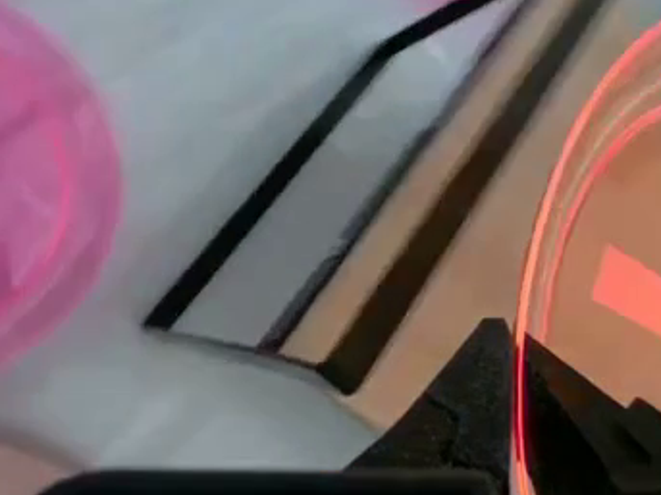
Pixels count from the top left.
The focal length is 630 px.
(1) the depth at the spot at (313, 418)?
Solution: 32.2cm
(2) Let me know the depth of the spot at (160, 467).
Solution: 29.1cm
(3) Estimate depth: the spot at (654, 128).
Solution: 13.3cm
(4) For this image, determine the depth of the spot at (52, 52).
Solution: 28.4cm
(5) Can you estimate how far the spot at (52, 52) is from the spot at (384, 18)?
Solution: 17.2cm
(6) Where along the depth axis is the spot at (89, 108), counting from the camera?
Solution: 28.9cm
